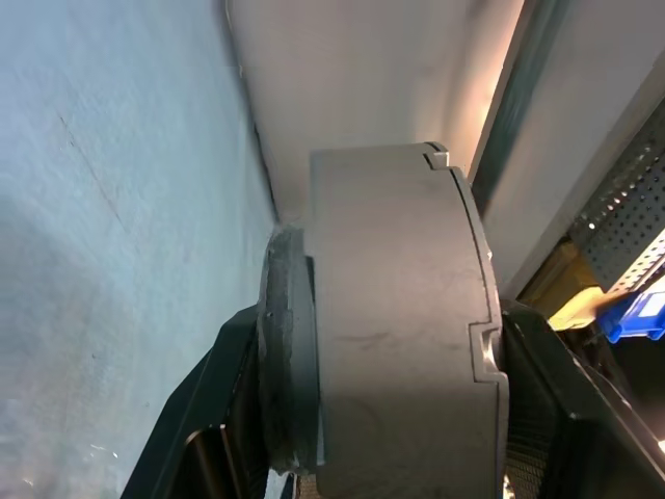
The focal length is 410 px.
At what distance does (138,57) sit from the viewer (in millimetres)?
253

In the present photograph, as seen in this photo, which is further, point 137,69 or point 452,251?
point 137,69

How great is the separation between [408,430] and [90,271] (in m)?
0.158

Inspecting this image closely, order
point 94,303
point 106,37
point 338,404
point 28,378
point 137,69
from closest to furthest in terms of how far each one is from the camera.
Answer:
1. point 338,404
2. point 28,378
3. point 94,303
4. point 106,37
5. point 137,69

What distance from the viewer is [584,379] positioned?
0.064m

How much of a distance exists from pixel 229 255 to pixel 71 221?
0.288m

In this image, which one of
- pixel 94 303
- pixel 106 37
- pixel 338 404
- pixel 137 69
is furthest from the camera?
pixel 137 69

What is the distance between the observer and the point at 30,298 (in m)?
0.135

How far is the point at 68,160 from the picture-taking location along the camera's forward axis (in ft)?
0.541

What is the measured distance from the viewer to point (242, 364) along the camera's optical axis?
7.0 centimetres

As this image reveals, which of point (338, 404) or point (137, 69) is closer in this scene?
point (338, 404)

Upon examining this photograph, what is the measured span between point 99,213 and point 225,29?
0.471 metres

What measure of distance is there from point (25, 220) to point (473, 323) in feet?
0.476

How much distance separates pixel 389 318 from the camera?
69mm

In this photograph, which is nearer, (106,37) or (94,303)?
(94,303)

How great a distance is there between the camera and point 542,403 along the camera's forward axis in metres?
0.064

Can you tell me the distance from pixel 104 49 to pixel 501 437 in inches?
9.56

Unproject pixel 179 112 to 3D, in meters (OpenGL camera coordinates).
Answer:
(-0.121, 0.111, -0.323)

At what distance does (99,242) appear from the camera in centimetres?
18.3

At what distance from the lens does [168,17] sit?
1.053ft

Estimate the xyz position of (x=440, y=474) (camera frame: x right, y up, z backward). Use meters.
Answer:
(0.018, -0.038, -0.070)

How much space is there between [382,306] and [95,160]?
17.3cm

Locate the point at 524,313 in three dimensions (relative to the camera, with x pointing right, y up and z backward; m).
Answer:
(0.038, -0.012, -0.081)
